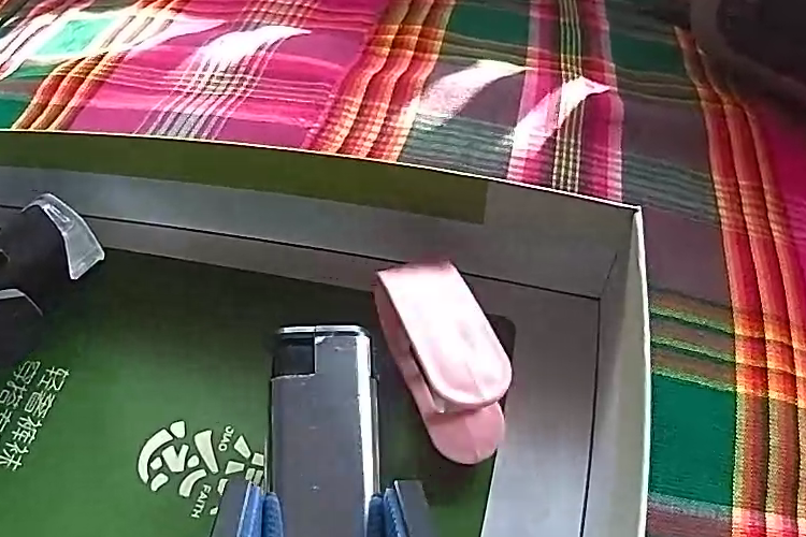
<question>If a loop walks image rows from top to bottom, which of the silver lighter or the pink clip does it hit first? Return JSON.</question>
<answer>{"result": "the pink clip"}</answer>
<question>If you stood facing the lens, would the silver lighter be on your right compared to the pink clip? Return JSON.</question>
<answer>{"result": "yes"}</answer>
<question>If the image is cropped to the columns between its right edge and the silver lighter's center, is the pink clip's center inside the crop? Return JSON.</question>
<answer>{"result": "yes"}</answer>
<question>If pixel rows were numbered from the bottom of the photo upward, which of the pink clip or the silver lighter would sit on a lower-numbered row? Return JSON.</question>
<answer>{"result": "the silver lighter"}</answer>
